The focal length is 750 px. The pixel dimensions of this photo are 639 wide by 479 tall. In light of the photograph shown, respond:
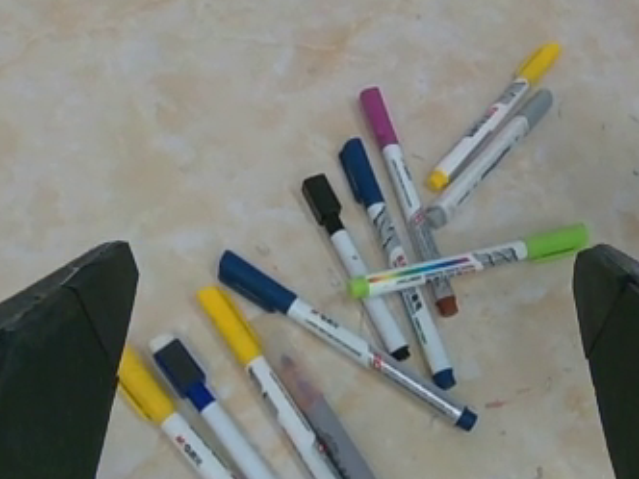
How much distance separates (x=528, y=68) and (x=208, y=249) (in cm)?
22.6

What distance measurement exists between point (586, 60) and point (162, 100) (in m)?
0.269

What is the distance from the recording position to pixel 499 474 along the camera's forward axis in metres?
0.346

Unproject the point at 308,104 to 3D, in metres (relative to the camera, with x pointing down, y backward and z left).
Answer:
(-0.078, -0.429, 0.006)

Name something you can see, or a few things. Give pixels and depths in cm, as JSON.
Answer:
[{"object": "pens", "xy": [355, 264], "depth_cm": 37.4}]

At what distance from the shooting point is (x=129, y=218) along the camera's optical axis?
38.2cm

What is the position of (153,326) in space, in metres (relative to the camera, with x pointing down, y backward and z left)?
(0.039, -0.358, 0.077)

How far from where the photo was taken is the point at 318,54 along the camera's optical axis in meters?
0.448

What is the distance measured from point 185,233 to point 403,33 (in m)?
0.193

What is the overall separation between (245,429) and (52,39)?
24.8cm

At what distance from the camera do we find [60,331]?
0.116 m

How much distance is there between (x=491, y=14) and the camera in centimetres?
48.3

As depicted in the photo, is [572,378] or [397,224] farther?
[397,224]

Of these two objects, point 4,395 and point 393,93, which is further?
point 393,93

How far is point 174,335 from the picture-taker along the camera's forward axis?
0.356 metres

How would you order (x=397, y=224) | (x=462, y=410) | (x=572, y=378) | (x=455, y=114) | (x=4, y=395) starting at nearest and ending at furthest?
1. (x=4, y=395)
2. (x=462, y=410)
3. (x=572, y=378)
4. (x=397, y=224)
5. (x=455, y=114)

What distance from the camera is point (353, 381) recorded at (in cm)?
35.7

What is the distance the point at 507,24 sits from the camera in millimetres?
481
